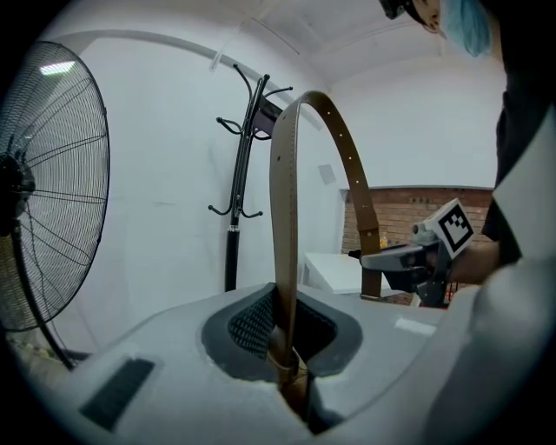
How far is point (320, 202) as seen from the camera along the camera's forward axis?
4.513ft

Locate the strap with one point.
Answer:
(285, 216)

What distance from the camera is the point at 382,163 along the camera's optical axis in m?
1.037

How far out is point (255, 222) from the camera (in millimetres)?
888

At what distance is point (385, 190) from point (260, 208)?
4.208 feet

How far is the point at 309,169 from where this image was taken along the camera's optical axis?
4.095 ft

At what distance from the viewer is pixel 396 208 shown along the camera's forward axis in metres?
1.052

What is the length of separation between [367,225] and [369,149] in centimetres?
144.9

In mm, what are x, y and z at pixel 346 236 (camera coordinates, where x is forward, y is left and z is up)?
(1439, -796, -180)

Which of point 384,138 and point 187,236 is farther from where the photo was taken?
point 384,138

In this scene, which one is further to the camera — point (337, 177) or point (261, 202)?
point (337, 177)

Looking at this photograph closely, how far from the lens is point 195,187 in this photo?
61.9cm

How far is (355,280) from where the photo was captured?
597mm

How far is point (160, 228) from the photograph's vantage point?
1.690 ft

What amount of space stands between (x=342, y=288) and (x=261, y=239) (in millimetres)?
604

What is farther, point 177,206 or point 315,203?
point 315,203

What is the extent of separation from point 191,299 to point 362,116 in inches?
90.38

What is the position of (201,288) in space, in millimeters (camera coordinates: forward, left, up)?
(664, 453, -400)
